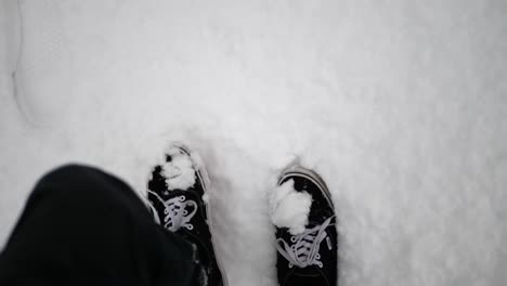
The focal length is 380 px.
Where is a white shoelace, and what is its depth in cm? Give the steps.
Pixel: (304, 246)
Endpoints: (285, 258), (332, 218)
Size in pixels = sqrt((332 - 285)**2 + (258 - 218)**2) = 62 px
Real size ~ 9.8 cm
Distance from the camera = focal length * real size / size in pixels = 380 * 9.8 / 62 = 60.1 cm
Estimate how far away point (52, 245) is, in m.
0.335
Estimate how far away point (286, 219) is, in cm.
59.8
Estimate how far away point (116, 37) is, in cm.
67.7
